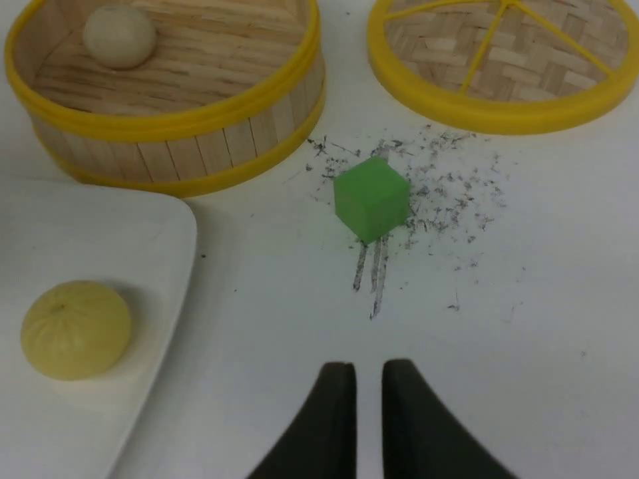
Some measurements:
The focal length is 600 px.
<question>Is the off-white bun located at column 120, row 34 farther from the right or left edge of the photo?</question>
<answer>Right</answer>
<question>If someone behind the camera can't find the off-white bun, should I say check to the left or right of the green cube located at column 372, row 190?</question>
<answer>Left</answer>
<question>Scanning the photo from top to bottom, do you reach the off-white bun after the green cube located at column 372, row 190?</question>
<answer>No</answer>
